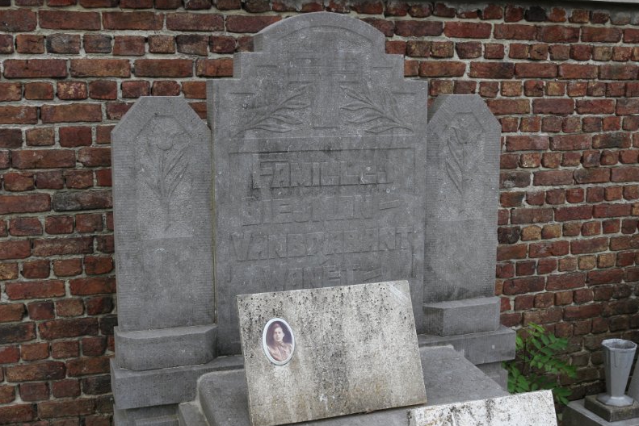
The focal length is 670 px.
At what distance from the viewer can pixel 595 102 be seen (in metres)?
3.70

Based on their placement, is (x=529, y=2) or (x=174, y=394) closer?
(x=174, y=394)

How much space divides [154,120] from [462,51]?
1.75m

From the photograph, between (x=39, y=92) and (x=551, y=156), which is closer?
(x=39, y=92)

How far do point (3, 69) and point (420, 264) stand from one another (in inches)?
74.8

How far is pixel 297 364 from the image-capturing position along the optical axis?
217 cm

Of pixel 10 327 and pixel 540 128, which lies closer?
pixel 10 327

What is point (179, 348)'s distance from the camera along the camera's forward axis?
2.44 meters

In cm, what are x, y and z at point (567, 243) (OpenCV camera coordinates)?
(139, 17, 377)

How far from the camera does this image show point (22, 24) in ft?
8.86

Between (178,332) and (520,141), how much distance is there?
212cm

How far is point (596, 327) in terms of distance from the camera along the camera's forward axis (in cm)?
394

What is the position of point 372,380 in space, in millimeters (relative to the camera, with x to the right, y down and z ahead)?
(177, 565, 2253)

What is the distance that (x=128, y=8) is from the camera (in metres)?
2.84

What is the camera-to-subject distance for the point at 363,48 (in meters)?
2.59

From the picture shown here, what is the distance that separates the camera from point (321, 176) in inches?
102

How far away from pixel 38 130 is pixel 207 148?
2.82ft

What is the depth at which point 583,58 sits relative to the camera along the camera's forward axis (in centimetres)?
363

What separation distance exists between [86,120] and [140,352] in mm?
1077

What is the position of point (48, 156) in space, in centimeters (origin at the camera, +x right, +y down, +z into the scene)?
(-116, -24, 282)

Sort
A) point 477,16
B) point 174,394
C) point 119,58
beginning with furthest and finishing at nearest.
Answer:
point 477,16, point 119,58, point 174,394

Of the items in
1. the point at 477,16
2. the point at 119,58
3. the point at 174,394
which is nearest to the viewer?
the point at 174,394

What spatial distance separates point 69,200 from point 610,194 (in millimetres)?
2895
